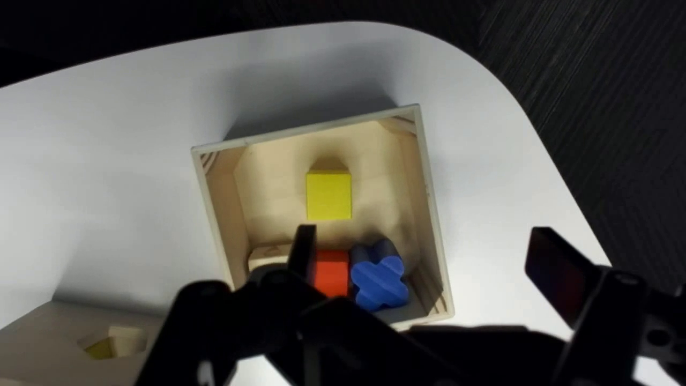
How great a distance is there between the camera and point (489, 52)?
3.300 ft

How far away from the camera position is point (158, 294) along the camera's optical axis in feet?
0.976

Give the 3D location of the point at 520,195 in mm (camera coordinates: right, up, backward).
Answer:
(133, -1, -298)

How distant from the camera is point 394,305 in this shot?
0.860ft

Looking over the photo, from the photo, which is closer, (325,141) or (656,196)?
(325,141)

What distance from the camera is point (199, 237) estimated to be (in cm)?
29.2

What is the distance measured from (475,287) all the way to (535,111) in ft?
2.877

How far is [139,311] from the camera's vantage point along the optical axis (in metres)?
0.299

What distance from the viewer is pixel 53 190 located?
0.281 meters

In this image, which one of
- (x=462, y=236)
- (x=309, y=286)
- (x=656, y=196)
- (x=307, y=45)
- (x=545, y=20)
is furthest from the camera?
(x=656, y=196)

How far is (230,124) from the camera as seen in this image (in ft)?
0.917

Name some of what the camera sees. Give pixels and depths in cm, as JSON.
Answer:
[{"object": "red block", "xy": [332, 273], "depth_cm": 26.6}, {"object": "yellow cube", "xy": [328, 196], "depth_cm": 25.9}]

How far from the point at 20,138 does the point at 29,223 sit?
61 millimetres

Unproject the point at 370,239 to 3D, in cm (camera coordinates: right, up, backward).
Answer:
(1.9, -3.4, -29.6)

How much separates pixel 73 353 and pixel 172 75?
187mm

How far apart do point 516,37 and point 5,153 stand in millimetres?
1058

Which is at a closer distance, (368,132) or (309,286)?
(309,286)

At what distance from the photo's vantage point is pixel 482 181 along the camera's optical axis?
0.295 meters
